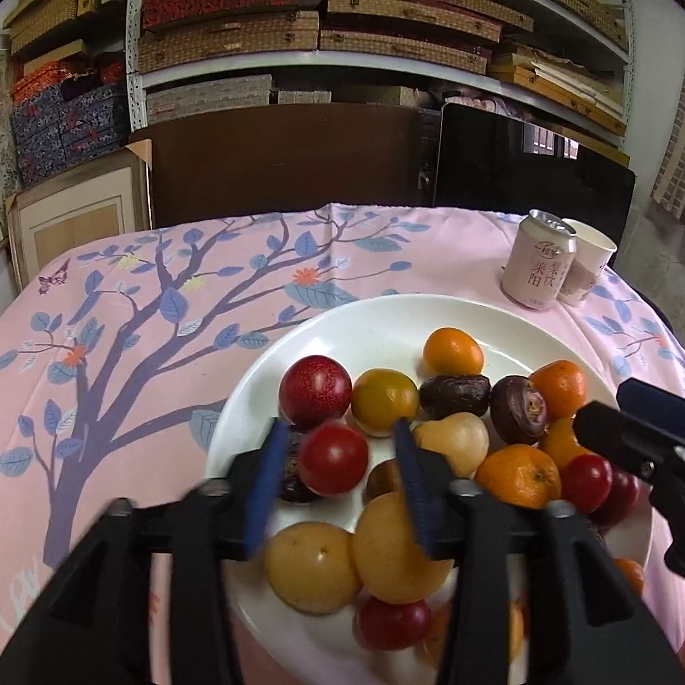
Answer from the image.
| more distant: the red tomato located at [333, 452] or the paper cup | paper cup |
| the red tomato located at [333, 452] width, estimated (cm) | 2.6 |
| the drink can camera distance (cm) | 24.8 |
| nearer of the white plate and the yellow fruit located at [394, 569] | yellow fruit |
